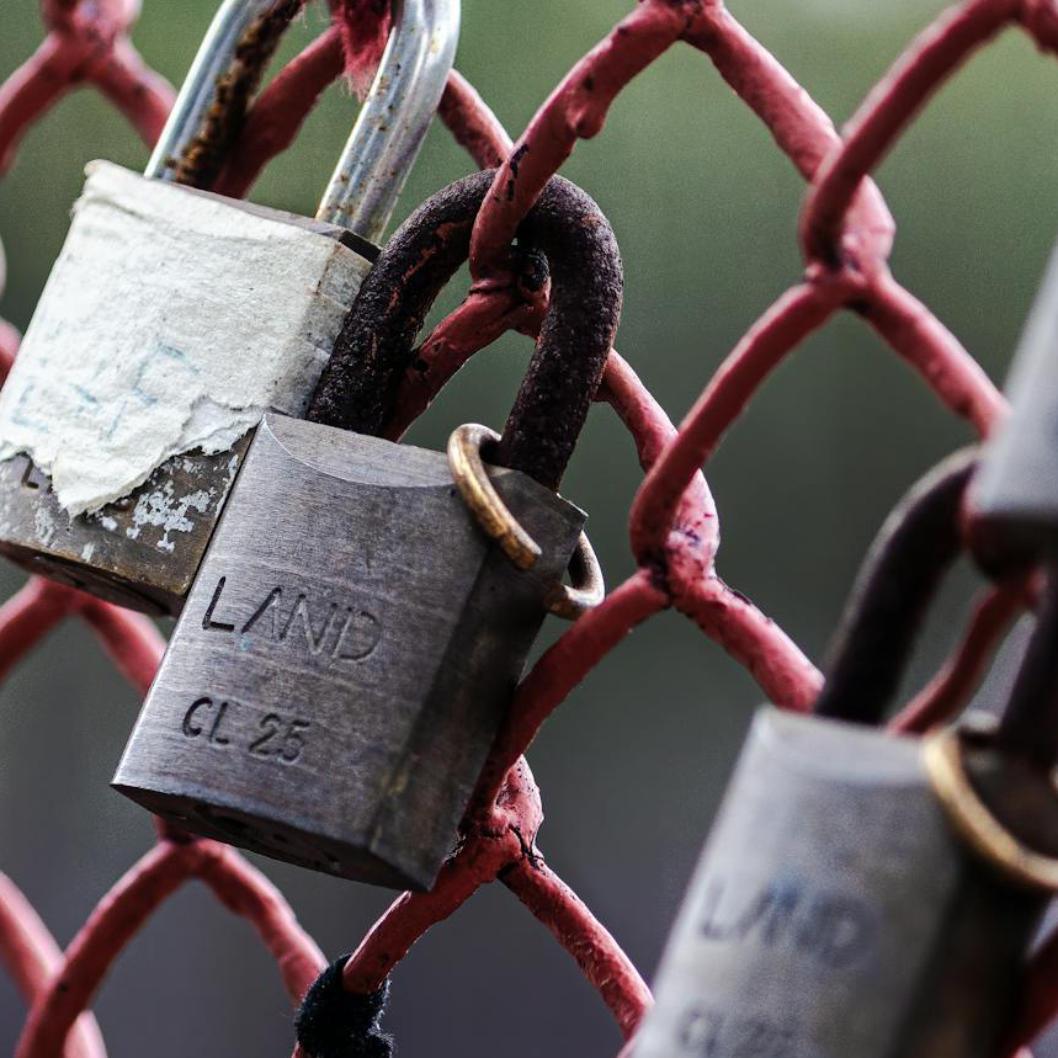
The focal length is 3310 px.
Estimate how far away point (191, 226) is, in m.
0.253
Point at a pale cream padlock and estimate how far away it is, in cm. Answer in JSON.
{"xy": [198, 297], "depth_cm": 25.1}
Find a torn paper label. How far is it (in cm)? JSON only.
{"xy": [163, 333], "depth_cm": 25.1}
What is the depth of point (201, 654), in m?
0.238
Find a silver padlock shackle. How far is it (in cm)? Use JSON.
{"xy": [381, 104], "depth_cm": 25.8}
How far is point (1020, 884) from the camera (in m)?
0.213
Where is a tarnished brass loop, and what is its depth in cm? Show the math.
Pixel: (511, 529)
Edge pixels: (447, 436), (589, 607)
Apparent size = √((589 − 447)² + (607 − 436)²) = 222 px
Physical size ≈ 1.6 cm
Depth = focal length × physical size / apparent size = 3310 × 1.6 / 222 = 23.9 cm
